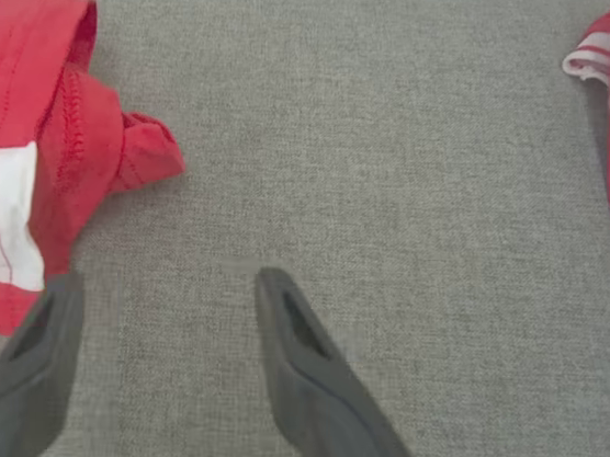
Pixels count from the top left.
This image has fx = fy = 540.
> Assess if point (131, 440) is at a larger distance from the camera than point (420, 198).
Nope
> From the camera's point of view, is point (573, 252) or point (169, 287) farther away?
Point (573, 252)
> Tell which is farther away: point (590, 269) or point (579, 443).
Point (590, 269)
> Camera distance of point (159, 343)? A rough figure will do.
Approx. 0.16 metres
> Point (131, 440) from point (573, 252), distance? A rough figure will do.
Approx. 0.16 metres
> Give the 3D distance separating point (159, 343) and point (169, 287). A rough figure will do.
Approx. 0.02 metres
